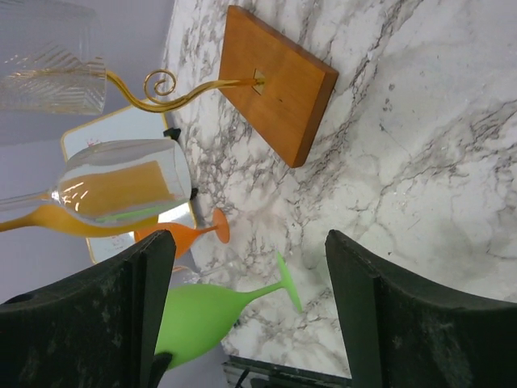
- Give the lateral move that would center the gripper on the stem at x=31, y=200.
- Left 163 mm
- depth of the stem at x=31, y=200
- Roughly 230 mm
